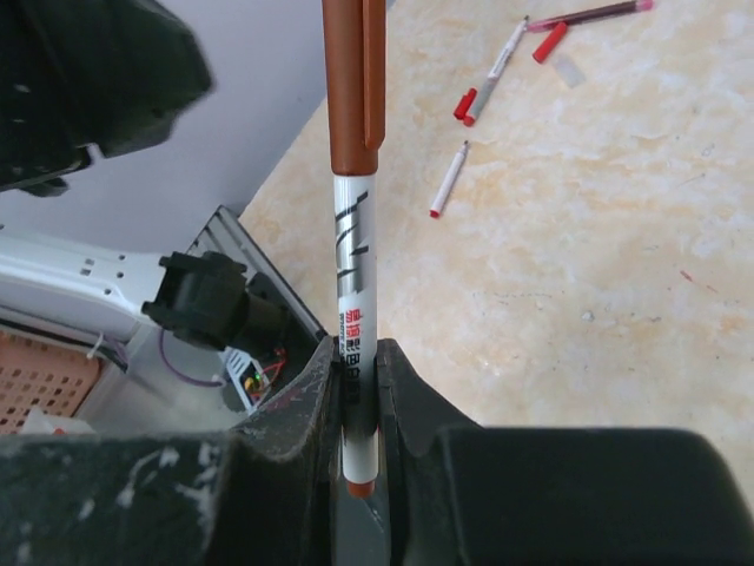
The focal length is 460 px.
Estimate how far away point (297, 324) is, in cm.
52.1
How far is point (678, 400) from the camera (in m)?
0.284
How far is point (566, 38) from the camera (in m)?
0.445
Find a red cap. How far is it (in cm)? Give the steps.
Location: (561, 28)
Endpoints: (536, 60), (565, 23)
Apparent size = √((565 - 536)² + (60 - 23)²) = 47 px
Physical size ≈ 4.4 cm
Distance = focal length × physical size / apparent size = 460 × 4.4 / 47 = 43.1 cm
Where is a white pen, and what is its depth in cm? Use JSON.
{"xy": [451, 176], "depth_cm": 46.3}
